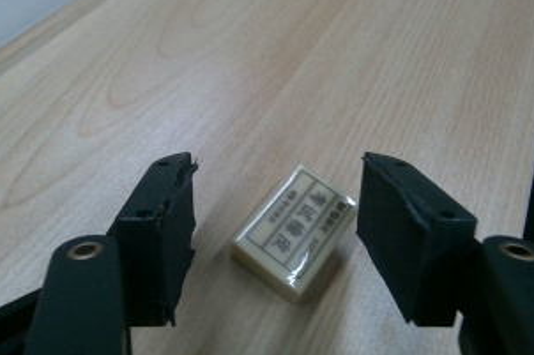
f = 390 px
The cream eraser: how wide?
2.1cm
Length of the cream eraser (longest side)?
3.3cm
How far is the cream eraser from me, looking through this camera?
10.3cm
